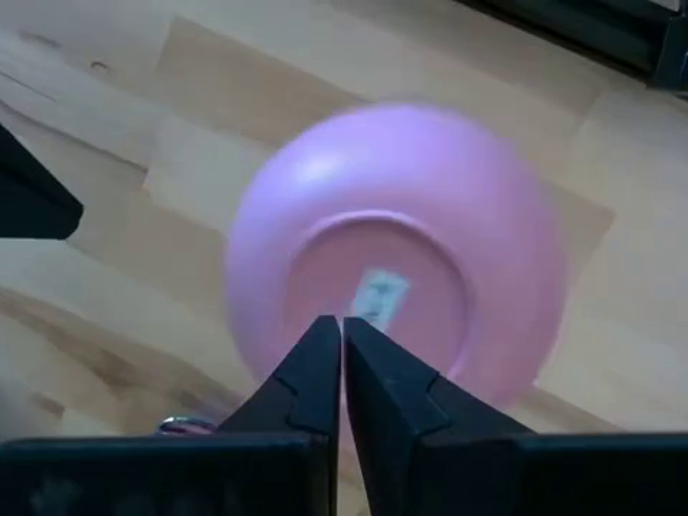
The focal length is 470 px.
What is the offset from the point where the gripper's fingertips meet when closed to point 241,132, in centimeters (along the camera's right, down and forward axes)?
(-5.2, -7.9, 11.3)

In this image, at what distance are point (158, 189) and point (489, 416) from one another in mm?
209

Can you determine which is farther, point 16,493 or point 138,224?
point 138,224

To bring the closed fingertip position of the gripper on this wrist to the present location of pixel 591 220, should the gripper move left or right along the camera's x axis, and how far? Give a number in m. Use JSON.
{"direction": "right", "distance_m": 0.112}

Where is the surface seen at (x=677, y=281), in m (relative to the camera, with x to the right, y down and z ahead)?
(0.153, 0.011, 0.226)

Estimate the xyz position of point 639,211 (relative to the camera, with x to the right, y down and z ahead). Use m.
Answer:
(0.134, -0.021, 0.222)

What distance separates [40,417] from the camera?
25.5 centimetres

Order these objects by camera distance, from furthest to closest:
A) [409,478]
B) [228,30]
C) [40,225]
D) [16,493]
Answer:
[228,30]
[40,225]
[409,478]
[16,493]

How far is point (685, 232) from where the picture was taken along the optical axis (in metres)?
0.223

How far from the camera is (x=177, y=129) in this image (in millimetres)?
224

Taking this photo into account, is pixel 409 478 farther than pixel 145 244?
No

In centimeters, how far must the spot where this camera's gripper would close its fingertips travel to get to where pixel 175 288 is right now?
15.7

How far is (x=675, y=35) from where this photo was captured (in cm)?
18.4

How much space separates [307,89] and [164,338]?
14.8 centimetres

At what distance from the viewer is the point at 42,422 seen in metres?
0.255

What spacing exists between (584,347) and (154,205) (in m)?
0.223

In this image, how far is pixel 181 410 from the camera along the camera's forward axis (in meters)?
0.249

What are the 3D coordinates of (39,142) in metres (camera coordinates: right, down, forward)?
(-0.158, -0.060, 0.229)

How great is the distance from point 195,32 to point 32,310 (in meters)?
0.173

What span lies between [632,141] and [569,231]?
0.155 ft

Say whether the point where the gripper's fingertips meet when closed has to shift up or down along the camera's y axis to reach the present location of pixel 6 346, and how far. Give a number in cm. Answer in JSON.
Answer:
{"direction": "down", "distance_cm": 3.2}

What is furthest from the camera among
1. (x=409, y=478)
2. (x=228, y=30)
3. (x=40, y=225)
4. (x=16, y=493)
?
(x=228, y=30)

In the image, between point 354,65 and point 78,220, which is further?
point 354,65

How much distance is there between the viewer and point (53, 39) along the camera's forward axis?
22.0 centimetres

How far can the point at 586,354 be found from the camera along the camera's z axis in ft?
0.763

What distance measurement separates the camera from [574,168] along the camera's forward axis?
0.723ft

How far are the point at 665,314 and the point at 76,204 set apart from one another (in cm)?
25.8
